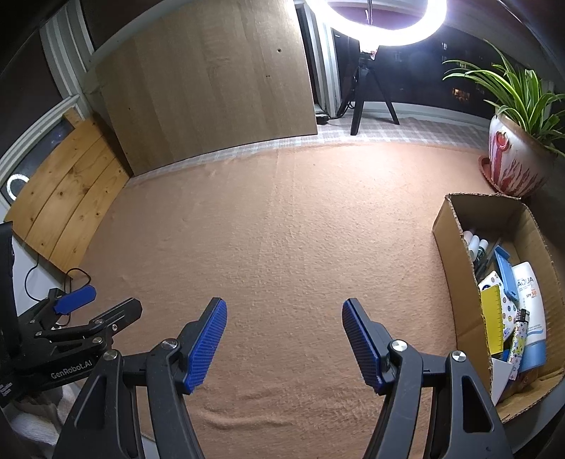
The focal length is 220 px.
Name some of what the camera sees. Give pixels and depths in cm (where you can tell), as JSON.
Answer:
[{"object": "box", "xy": [454, 268], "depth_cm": 18.5}, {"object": "ring light", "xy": [374, 41]}, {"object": "pot", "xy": [512, 166]}]

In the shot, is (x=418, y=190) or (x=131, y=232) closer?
(x=418, y=190)

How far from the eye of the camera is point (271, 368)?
197 millimetres

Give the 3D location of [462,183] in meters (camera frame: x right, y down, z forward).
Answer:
(0.320, -0.109, 0.280)

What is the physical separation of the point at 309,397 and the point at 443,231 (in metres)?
0.237

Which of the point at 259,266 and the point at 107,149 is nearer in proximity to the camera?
the point at 259,266

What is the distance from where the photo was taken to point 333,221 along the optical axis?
28.8cm

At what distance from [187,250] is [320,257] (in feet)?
0.655

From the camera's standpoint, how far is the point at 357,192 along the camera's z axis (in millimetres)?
310

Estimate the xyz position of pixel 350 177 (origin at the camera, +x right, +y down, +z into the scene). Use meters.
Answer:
(0.109, -0.109, 0.332)

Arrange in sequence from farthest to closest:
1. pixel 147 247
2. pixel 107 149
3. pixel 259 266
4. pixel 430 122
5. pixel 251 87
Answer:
pixel 107 149 > pixel 430 122 > pixel 251 87 > pixel 147 247 > pixel 259 266

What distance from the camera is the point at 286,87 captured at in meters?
0.365

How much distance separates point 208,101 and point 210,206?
0.261 metres

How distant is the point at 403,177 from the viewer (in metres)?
0.312

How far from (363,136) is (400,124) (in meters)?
0.136

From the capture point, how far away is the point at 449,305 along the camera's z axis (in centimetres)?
18.8

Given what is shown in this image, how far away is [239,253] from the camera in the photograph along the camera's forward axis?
0.948 ft

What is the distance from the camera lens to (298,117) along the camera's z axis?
1.354 feet
